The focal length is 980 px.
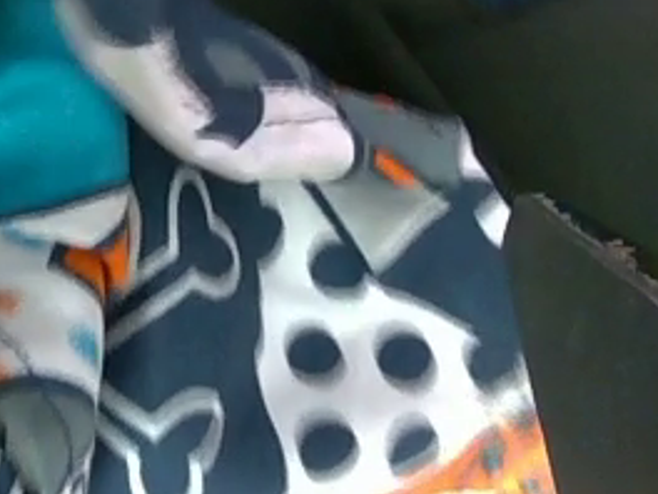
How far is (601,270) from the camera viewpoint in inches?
4.64

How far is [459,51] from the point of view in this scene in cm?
22.5

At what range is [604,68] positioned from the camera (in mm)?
227

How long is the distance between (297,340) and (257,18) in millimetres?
77

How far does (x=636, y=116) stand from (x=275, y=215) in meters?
0.103

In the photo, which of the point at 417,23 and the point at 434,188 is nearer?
the point at 434,188

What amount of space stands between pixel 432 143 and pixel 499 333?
35mm

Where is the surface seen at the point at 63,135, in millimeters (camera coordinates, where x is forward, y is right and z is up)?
(143, -40, 17)

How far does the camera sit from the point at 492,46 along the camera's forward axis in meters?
0.225

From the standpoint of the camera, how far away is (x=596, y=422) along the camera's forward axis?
120mm

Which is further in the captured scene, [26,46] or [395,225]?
[395,225]

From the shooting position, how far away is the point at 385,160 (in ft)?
0.564

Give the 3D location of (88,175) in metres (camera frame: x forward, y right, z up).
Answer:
(0.145, -0.036, 0.011)

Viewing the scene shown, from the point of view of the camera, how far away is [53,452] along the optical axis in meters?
0.146

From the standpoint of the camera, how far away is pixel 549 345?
13.6 centimetres

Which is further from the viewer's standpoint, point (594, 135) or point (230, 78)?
point (594, 135)
